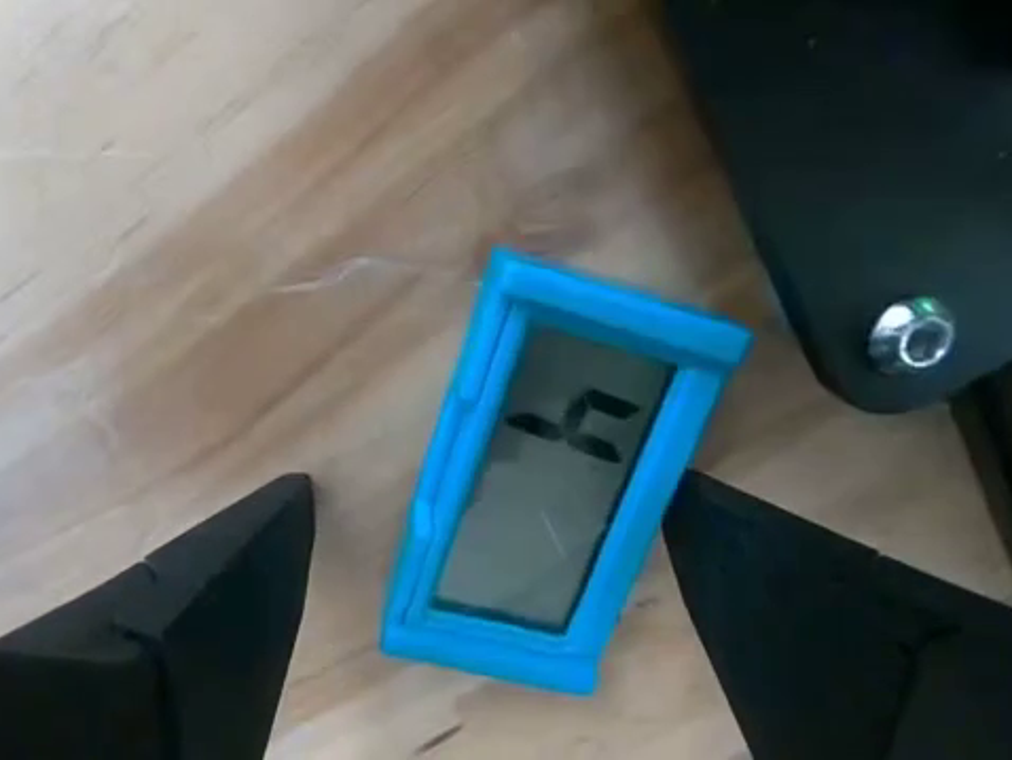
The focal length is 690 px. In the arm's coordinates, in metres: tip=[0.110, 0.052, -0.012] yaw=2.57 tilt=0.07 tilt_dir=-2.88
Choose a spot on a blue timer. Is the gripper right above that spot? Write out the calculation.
Blue timer: pixel (562, 475)
Where the gripper would land: (503, 494)
Gap right in the image ≈ 0.009 m
Gap up in the image ≈ 0.005 m
Image right, in the arm's axes = (cos(yaw), sin(yaw)) = (cos(2.57), sin(2.57)) = (-0.841, 0.541)
Image up, in the arm's axes = (-sin(yaw), cos(yaw)) = (-0.541, -0.841)
Move = gap right × image right + gap up × image up = 0.009 × (-0.841, 0.541) + 0.005 × (-0.541, -0.841) = (-0.010, 0.001) m
Goal = tip + move = (0.110, 0.052) + (-0.010, 0.001) = (0.100, 0.053) m
Length of the move = √((-0.010)² + 0.001²) = 0.010 m
Lined up (within 0.02 m)? 0.010 < 0.02, so yes
